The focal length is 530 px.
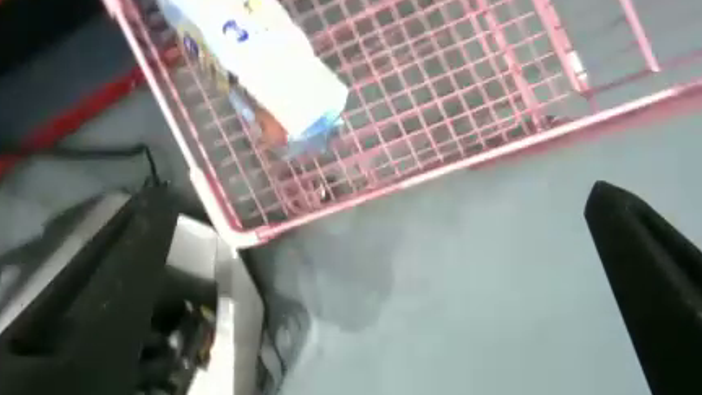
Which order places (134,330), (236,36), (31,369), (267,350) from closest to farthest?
(31,369)
(134,330)
(236,36)
(267,350)

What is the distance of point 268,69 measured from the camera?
1.572 feet

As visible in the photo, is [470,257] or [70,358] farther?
[470,257]

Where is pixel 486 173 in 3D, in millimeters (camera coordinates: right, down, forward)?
(280, -50, 1131)

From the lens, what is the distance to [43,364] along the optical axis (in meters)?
0.074

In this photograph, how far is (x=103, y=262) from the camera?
0.097 meters

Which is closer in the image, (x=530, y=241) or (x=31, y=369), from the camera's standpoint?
(x=31, y=369)

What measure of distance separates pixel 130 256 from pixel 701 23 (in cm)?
136.8

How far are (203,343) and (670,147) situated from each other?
1.038 m

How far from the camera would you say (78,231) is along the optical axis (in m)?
0.971

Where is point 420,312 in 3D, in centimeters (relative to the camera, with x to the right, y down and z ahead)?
(14.3, 24.7, 113.4)

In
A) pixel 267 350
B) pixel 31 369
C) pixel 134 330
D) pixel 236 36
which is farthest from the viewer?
pixel 267 350

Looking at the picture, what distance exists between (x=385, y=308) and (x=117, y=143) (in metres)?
0.681

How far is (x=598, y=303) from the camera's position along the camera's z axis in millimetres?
1148

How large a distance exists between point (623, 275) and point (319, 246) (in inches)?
40.05

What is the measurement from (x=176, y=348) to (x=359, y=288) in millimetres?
389

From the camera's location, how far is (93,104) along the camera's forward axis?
1.093m

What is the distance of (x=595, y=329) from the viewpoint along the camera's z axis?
1.150 m

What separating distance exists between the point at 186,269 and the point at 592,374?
2.901 feet

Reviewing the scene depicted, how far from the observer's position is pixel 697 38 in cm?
115.3

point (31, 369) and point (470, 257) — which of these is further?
point (470, 257)

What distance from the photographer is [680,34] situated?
3.801ft

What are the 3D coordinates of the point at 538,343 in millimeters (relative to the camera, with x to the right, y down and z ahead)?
(400, 316, 1146)
